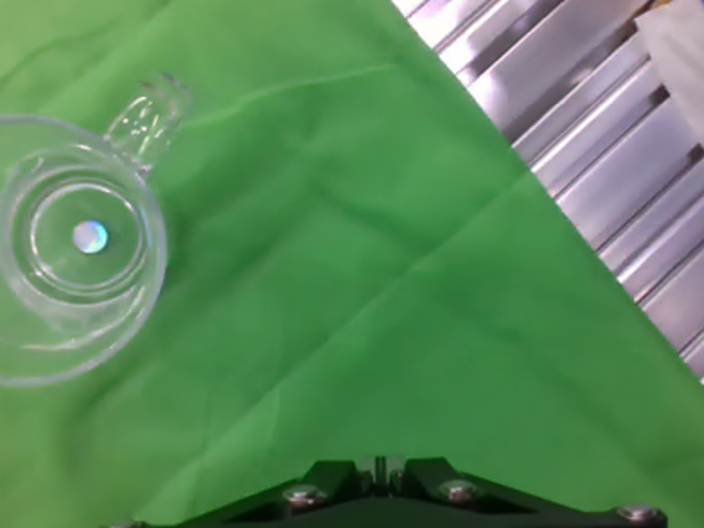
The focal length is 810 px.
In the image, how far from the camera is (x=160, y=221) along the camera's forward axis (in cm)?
40.5

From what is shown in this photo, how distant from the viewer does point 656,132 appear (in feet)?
1.468

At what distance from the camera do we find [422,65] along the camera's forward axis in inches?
16.58

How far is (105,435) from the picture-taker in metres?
0.415

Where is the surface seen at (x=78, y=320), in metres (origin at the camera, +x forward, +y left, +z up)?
(0.404, 0.133, -0.027)

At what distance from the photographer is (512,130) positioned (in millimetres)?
435

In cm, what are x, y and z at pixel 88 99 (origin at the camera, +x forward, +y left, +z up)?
(40.1, 12.7, 8.0)

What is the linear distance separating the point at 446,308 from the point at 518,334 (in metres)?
0.043

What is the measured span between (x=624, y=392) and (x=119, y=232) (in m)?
0.284

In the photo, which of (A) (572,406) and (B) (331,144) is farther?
(A) (572,406)

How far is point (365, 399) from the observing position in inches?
17.05

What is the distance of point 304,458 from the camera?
43.1cm

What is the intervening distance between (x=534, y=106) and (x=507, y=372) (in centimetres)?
14.6

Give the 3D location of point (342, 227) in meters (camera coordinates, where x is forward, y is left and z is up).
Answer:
(0.424, 0.005, 0.019)

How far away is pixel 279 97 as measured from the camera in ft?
1.353

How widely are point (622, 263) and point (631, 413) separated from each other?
0.085 m

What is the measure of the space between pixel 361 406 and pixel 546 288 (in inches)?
4.69

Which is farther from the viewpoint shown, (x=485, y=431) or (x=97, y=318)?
(x=485, y=431)

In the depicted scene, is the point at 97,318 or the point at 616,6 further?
the point at 616,6

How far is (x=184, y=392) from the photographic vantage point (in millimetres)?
419

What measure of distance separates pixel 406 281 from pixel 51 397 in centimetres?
18.6
